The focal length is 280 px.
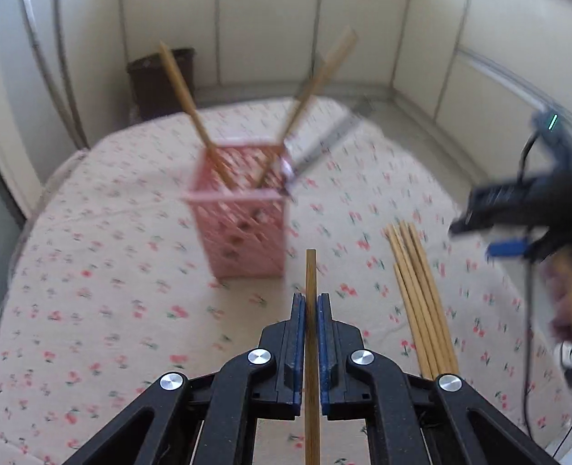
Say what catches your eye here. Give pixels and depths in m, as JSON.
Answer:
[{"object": "pink holder", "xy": [240, 228], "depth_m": 0.203}, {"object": "single wooden chopstick", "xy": [311, 273], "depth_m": 0.142}]

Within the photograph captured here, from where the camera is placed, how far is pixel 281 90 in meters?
1.147

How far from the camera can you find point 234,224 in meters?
0.199

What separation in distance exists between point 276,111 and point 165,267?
349mm

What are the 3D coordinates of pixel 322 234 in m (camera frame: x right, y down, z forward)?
(0.038, 0.002, 0.291)

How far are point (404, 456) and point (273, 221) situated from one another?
0.565 feet

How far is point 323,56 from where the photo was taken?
1.031 m

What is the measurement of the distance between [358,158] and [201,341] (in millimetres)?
312

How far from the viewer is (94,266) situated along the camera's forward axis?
25.5cm

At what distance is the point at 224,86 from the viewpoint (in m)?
1.081

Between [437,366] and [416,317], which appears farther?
[416,317]

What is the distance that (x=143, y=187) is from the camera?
0.336m

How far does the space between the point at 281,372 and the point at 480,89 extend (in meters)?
0.959

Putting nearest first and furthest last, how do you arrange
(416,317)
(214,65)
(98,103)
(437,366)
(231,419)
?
(231,419), (437,366), (416,317), (98,103), (214,65)

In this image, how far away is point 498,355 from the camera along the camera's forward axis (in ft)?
0.623

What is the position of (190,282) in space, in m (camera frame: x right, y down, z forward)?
(-0.090, 0.046, 0.249)

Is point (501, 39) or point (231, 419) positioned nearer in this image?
point (231, 419)

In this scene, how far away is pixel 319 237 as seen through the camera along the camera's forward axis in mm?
289
